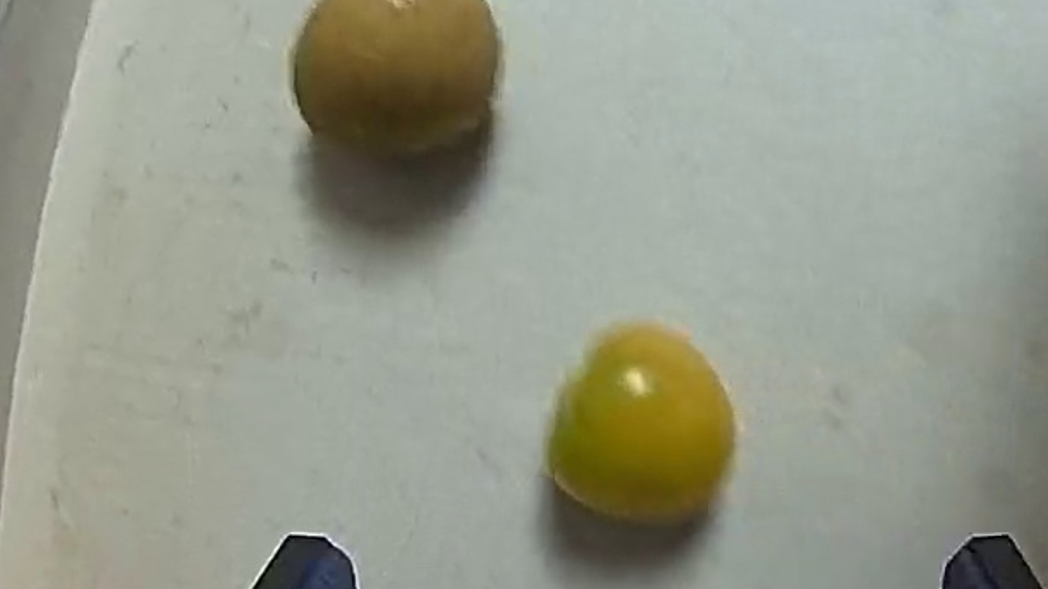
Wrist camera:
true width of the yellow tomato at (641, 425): 2 centimeters
